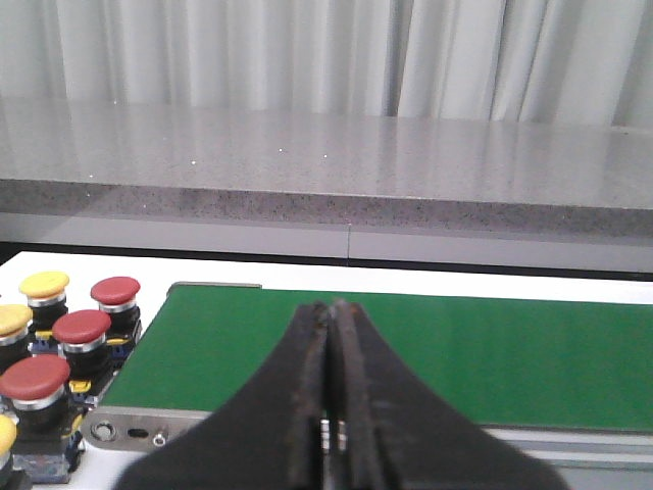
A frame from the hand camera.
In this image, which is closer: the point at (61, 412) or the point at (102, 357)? The point at (61, 412) is closest.
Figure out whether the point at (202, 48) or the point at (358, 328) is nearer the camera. The point at (358, 328) is closest.
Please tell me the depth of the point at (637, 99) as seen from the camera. Somewhere near 1049 millimeters.
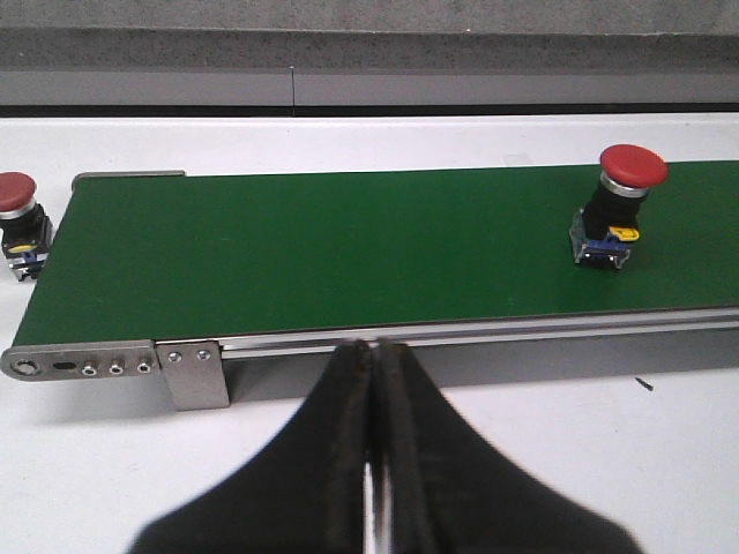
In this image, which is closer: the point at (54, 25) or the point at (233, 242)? The point at (233, 242) is closest.
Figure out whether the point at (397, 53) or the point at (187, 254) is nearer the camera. The point at (187, 254) is closest.
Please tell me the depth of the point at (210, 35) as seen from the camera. Somewhere near 538 millimeters.
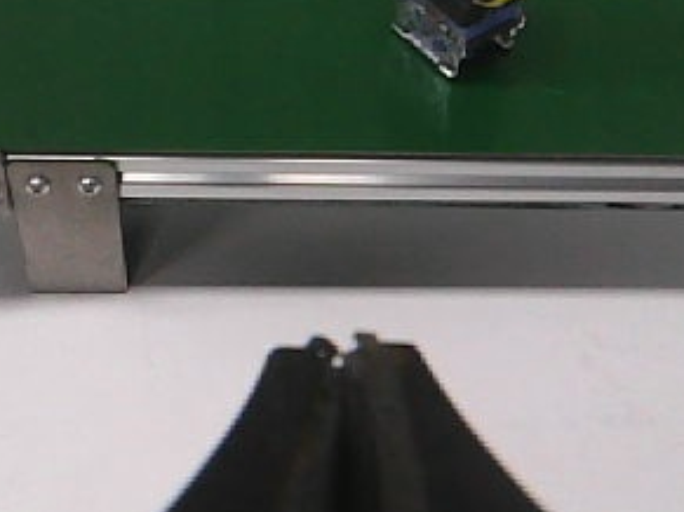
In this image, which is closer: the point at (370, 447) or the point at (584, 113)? The point at (370, 447) is closest.
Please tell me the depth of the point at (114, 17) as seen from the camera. Somewhere near 391 millimeters.
